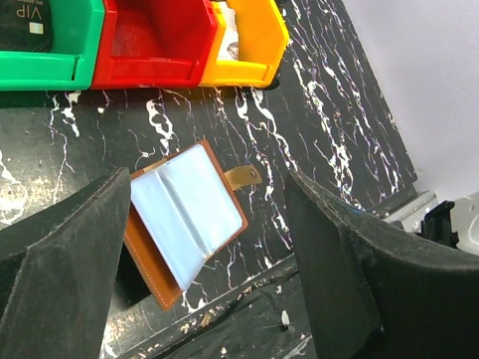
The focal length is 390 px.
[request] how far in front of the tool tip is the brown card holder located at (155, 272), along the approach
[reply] about 2.6cm
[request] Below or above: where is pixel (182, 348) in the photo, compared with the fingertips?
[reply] below
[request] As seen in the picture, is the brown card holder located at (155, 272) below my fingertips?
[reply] yes
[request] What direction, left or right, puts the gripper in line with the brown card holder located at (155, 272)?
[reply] left
